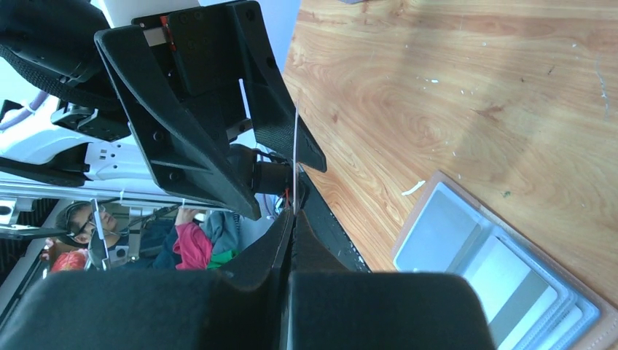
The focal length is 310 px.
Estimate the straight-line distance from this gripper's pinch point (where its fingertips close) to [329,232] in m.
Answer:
0.321

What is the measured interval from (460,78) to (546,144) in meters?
0.100

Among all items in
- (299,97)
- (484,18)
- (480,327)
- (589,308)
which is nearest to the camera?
(480,327)

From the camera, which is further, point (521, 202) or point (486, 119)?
point (486, 119)

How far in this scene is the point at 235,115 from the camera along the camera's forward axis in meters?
0.243

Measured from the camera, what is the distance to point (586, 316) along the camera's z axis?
6.59 inches

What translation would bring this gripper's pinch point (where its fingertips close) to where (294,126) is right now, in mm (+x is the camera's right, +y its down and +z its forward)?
(-2, -50, 55)

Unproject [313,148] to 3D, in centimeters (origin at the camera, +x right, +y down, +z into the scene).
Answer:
(0.5, -1.6, 20.1)

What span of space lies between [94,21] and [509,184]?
31.6 cm

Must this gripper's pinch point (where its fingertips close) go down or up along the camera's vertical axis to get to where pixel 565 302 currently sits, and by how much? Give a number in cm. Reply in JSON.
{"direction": "down", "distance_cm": 5.3}

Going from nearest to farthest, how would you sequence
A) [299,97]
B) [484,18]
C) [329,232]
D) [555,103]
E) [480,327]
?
[480,327], [555,103], [484,18], [329,232], [299,97]

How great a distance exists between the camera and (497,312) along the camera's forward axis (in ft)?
0.667

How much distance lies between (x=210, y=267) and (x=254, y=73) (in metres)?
0.825

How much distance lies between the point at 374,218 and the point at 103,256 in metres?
0.699

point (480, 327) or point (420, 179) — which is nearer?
point (480, 327)

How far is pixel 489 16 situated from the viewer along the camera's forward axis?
10.11 inches

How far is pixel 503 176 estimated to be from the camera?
22.9cm

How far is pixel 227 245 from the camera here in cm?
91.9

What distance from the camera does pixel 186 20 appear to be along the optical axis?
187 mm

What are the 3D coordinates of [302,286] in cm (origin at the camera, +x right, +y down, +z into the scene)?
(0.0, 1.2, 3.2)

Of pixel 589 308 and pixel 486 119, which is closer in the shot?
pixel 589 308

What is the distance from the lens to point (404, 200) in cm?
32.2

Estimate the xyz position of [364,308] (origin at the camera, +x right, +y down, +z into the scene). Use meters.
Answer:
(0.006, 0.013, 0.031)

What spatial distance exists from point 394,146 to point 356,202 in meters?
0.094

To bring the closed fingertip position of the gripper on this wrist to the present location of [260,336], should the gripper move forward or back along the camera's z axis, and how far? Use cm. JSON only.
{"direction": "back", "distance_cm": 9.2}

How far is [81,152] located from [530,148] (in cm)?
55.6

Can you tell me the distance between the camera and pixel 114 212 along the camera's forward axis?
86.7 centimetres
